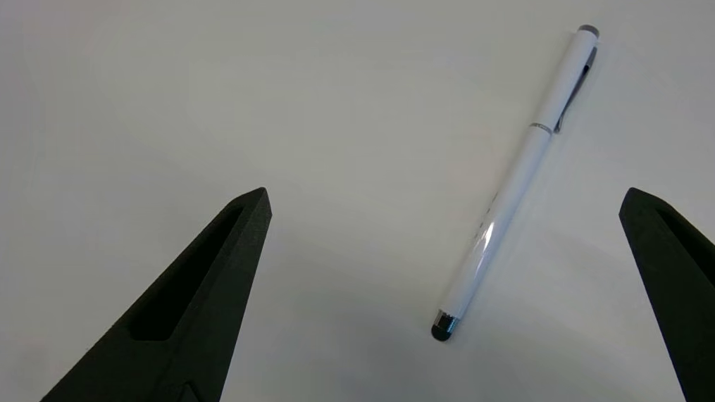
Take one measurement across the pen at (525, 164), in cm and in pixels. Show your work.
Real size ≈ 15.5 cm
Edge pixels: (438, 339), (594, 27)
Size in the image = √((594 − 438)² + (339 − 27)²) = 349 px
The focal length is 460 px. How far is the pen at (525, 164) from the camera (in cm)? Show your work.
Distance from the camera = focal length × real size ÷ size in the image = 460 × 15.5 ÷ 349 = 20.4 cm
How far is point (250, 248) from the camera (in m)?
0.113
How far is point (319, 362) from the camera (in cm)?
19.3
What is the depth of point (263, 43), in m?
0.235
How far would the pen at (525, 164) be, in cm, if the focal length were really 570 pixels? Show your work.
Distance from the camera = focal length × real size ÷ size in the image = 570 × 15.5 ÷ 349 = 25.3 cm
